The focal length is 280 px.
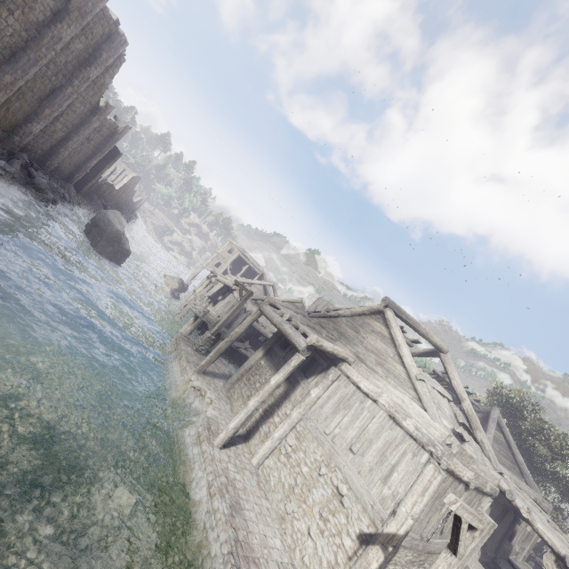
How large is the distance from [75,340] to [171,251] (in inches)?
2427

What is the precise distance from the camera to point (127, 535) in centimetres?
674

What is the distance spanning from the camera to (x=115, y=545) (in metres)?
6.38

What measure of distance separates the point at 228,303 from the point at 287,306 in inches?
501

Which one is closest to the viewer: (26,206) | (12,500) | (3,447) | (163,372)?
(12,500)

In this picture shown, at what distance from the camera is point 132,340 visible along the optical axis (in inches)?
616

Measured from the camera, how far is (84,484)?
700 cm

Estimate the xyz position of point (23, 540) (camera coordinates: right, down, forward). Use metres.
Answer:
(-4.87, 4.79, 5.31)

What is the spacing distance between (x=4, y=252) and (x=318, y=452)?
53.4ft

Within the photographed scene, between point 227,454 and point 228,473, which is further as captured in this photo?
point 227,454

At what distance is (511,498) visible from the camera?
9.96 metres

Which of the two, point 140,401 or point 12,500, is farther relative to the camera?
point 140,401

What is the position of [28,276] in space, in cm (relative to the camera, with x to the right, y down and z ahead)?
(-1178, -39, 1306)

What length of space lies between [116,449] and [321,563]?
6788mm

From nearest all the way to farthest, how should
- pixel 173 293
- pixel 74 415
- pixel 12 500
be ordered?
pixel 12 500, pixel 74 415, pixel 173 293

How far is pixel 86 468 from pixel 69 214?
88.4ft

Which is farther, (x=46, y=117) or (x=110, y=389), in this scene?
(x=46, y=117)

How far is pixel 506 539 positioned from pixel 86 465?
17382 mm

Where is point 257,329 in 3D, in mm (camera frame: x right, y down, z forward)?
(-2155, 3568, 22609)

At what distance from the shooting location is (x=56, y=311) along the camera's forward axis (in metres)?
12.5

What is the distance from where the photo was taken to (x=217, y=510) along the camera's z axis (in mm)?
7887

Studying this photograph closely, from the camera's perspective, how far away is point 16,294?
1130 cm

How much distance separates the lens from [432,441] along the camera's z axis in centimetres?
827
